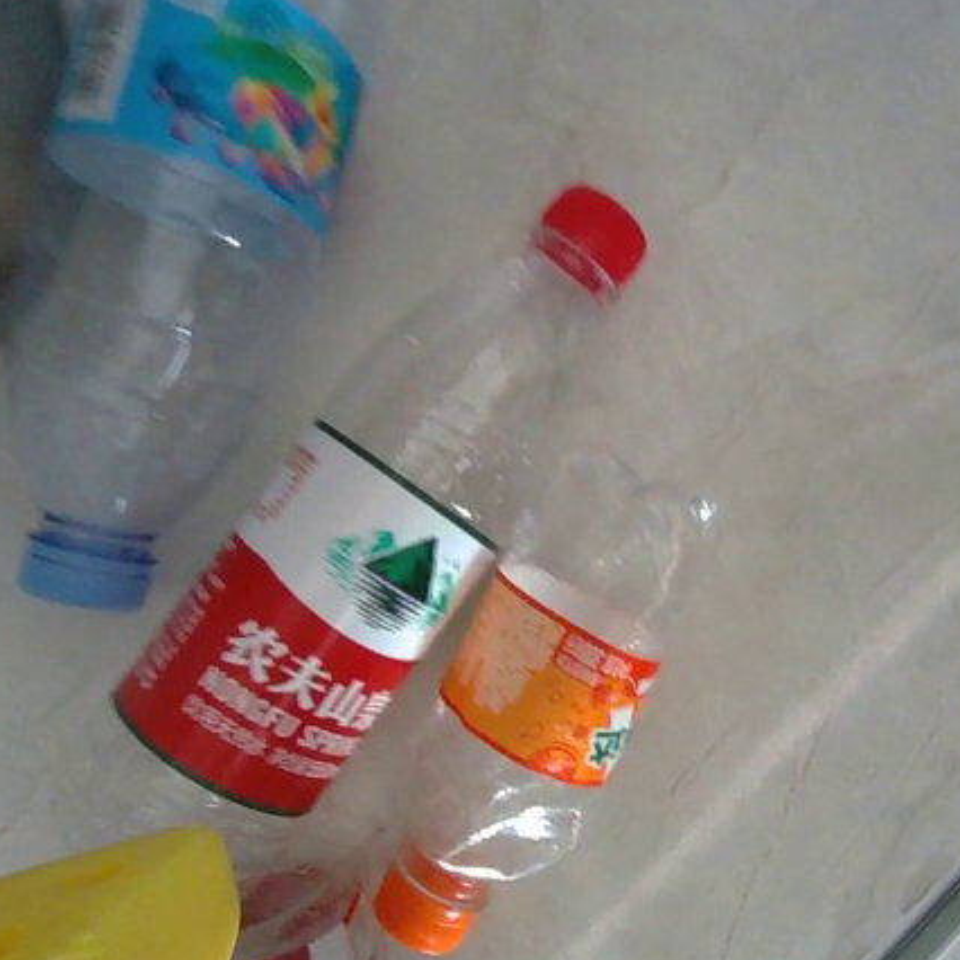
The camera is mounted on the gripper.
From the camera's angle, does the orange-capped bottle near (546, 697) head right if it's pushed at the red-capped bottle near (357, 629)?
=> no
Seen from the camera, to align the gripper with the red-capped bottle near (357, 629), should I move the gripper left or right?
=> left
